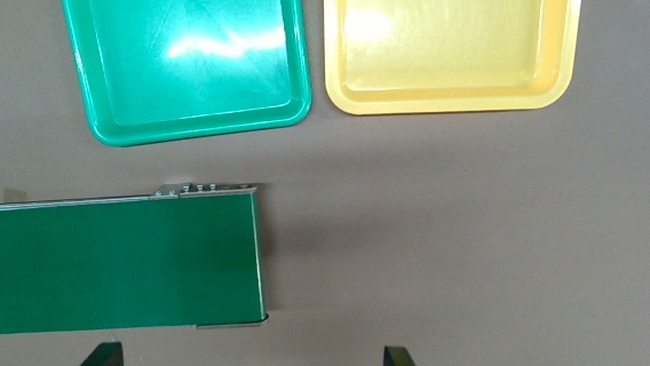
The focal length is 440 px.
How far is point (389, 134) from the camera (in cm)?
51.8
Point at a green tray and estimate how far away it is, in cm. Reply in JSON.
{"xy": [185, 25], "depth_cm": 49.5}
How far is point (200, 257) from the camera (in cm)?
48.7
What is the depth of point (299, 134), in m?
0.521
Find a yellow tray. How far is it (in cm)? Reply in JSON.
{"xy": [452, 14], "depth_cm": 48.4}
